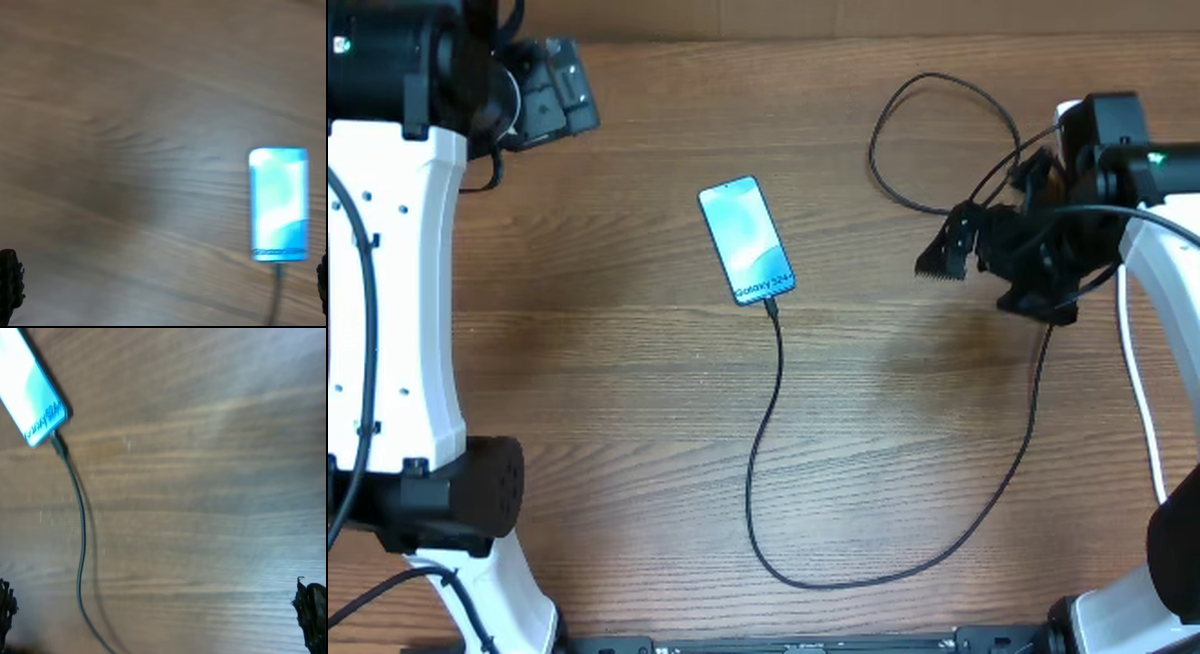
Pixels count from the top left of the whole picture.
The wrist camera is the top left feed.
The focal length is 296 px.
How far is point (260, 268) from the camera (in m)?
0.409
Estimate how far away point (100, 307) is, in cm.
39.1
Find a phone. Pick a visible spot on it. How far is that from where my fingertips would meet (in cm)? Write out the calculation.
Where the fingertips would meet: pixel (159, 267), depth ≈ 9.5 cm
Phone: pixel (280, 204), depth ≈ 40.6 cm
Ahead = object depth − fingertip depth = 40.6 − 9.5 = 31.1 cm
Right of the fingertips ≈ 16.3 cm
Down from the fingertips ≈ 2.2 cm
Total distance = √(ahead² + right² + down²) = √(31.1² + 16.3² + 2.2²) = 35.2 cm
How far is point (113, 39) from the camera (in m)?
0.406
